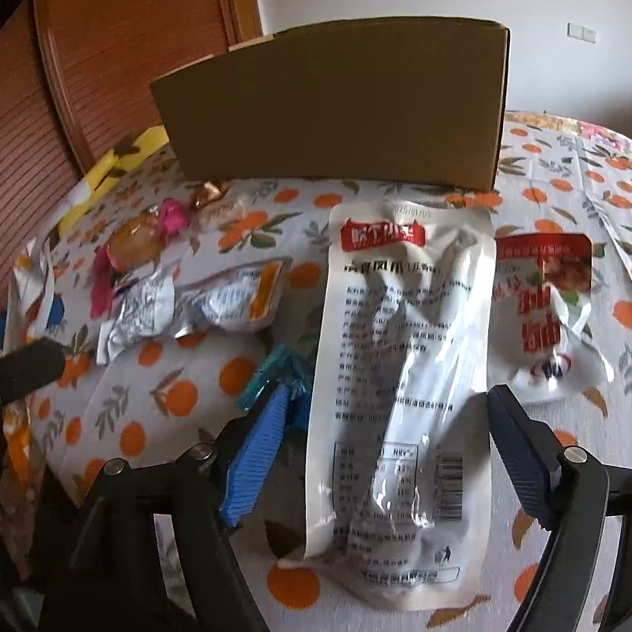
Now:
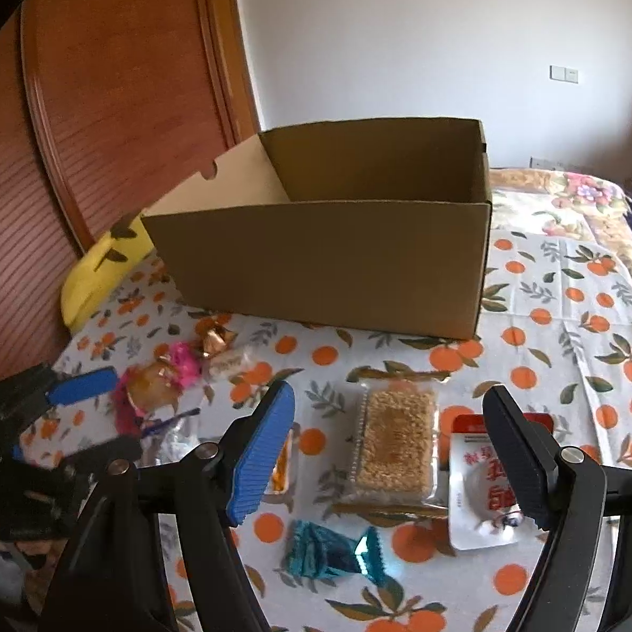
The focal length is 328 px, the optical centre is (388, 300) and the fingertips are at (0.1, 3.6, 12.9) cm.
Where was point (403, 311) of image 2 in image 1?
[416, 151]
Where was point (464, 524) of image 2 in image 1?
[495, 373]
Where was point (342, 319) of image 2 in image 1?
[350, 168]
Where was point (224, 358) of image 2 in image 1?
[216, 205]
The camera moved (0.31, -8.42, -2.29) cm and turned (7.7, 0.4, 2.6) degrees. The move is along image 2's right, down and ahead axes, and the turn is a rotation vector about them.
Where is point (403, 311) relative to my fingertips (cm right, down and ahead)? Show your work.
Same point in image 1: (416, 151)
Lens distortion: too large to triangulate
Estimated depth ≈ 24.6 cm
Right of the camera = (x - centre x) * depth / focal length = (403 - 388) * 24.6 / 328 = 1.1 cm
Down from the camera = (y - centre y) * depth / focal length = (311 - 300) * 24.6 / 328 = 0.8 cm
Offset = (right, down, depth) - fingertips = (1.1, 0.8, 24.6) - (0.1, 3.6, 12.9) = (1.0, -2.8, 11.7) cm
Would closing now pinch that exact spot? no
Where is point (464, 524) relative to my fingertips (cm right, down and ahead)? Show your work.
Same point in image 1: (495, 373)
Lens distortion: too large to triangulate
Estimated depth ≈ 14.8 cm
Right of the camera ≈ 4.3 cm
Down from the camera ≈ 12.5 cm
Offset = (right, down, depth) - fingertips = (4.3, 12.5, 14.8) - (0.1, 3.6, 12.9) = (4.2, 8.9, 1.9) cm
Would closing now pinch that exact spot? no
